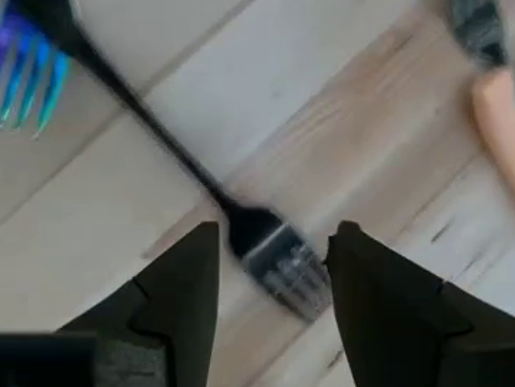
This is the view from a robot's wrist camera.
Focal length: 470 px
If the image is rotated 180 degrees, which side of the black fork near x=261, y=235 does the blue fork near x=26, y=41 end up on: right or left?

Right

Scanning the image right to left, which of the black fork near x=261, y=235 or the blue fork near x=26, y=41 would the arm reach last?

The blue fork

